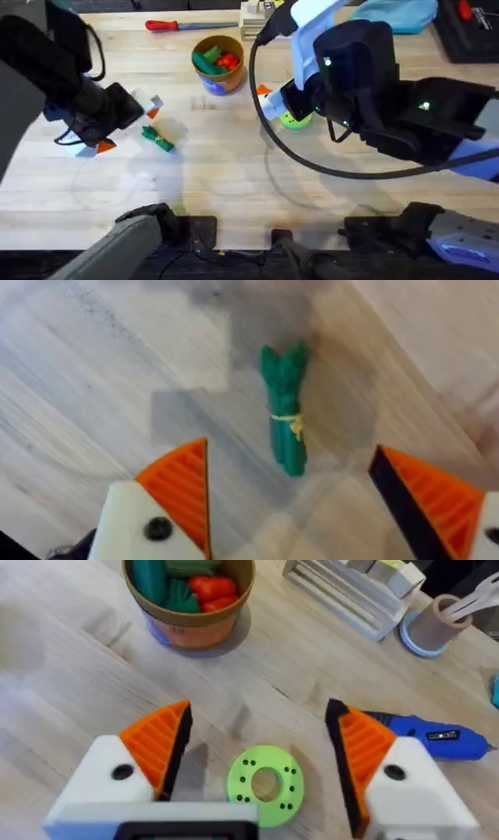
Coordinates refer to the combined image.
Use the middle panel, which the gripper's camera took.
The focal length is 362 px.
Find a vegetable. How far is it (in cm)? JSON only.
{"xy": [286, 408], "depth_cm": 27.3}
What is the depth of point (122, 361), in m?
0.28
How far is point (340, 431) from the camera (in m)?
0.30
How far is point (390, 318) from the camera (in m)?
0.27
